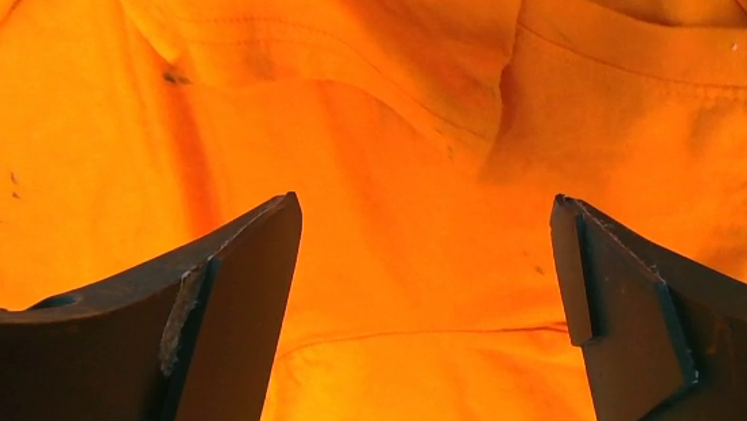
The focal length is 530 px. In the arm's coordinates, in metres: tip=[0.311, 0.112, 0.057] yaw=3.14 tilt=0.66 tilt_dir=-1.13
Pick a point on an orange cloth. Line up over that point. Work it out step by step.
Orange cloth: pixel (429, 29)
Spot straight below the gripper: (462, 170)
Gap right in the picture ≈ -0.011 m
Gap up in the picture ≈ 0.048 m
Picture right, in the arm's axes = (cos(yaw), sin(yaw)) = (cos(3.14), sin(3.14)) = (-1.000, 0.002)
Picture up, in the arm's axes = (-sin(yaw), cos(yaw)) = (-0.002, -1.000)
Move = gap right · picture right + gap up · picture up = -0.011 · (-1.000, 0.002) + 0.048 · (-0.002, -1.000) = (0.011, -0.048) m
Target = tip + move = (0.311, 0.112) + (0.011, -0.048) = (0.322, 0.064) m
Length of the move = √(0.011² + (-0.048)²) = 0.049 m
Lined up already (within 0.02 m)? 0.049 ≥ 0.02, so no
